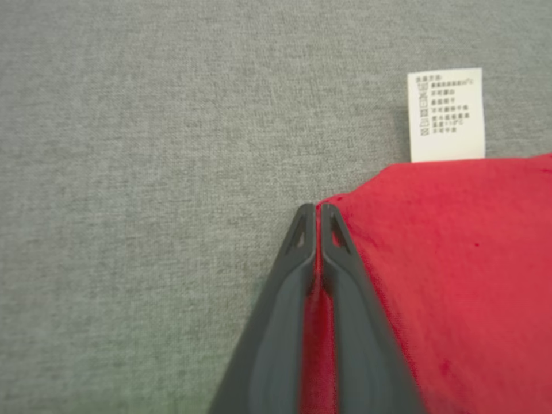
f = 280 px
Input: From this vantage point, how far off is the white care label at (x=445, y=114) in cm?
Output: 9.4
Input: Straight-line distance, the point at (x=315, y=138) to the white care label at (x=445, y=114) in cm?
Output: 4.9
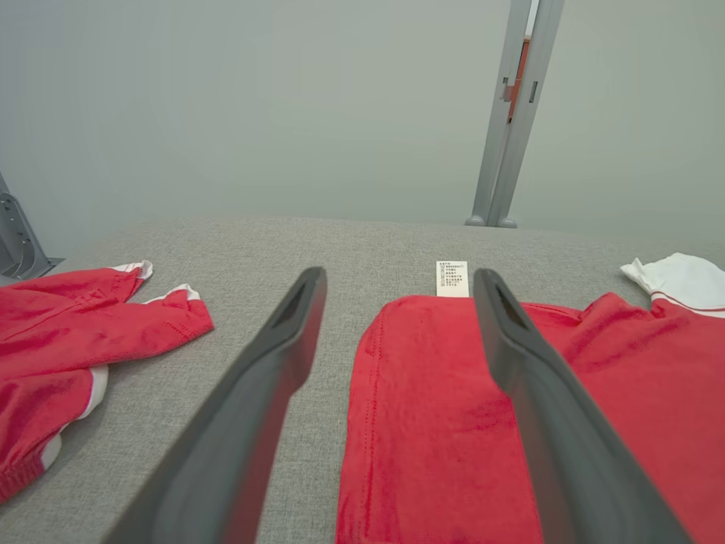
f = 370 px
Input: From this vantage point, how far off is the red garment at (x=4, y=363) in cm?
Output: 21.5
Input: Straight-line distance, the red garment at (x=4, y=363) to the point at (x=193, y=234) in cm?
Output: 21.6
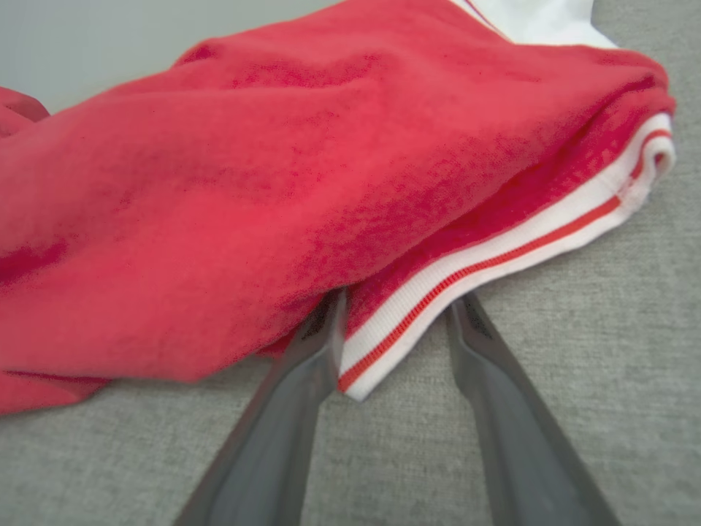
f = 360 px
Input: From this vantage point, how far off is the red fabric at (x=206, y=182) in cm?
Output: 10.9
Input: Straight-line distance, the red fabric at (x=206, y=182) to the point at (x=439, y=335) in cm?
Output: 8.1
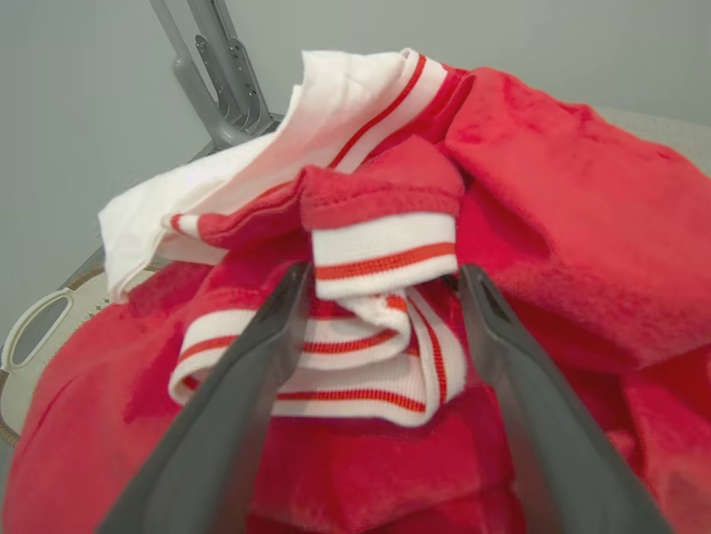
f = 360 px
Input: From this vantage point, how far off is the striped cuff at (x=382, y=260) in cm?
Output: 8.5
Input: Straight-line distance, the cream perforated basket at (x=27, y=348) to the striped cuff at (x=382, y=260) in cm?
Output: 59.1
